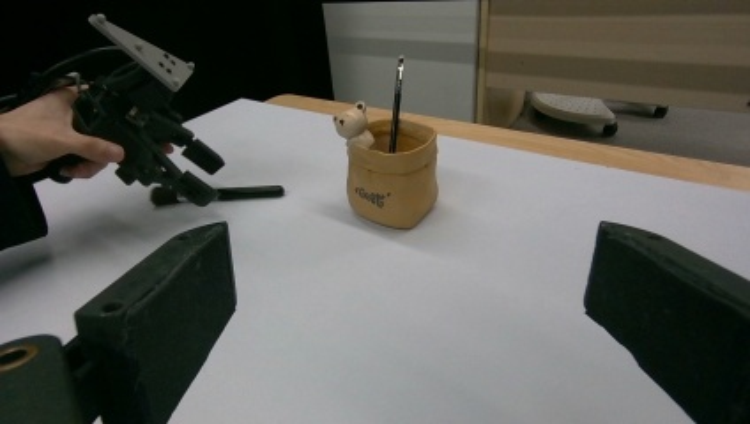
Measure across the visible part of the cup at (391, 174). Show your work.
Real size ~ 7.8 cm
Opposite edges: (347, 174), (436, 174)
Apparent size = 436 - 347 = 89 px
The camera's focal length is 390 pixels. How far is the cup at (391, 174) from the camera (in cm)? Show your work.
Distance = focal length * real size / apparent size = 390 * 7.8 / 89 = 34.2 cm
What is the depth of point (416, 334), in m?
0.252
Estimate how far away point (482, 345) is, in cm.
24.0
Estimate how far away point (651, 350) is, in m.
0.076
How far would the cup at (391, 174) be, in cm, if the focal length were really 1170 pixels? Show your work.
Distance = focal length * real size / apparent size = 1170 * 7.8 / 89 = 102.5 cm
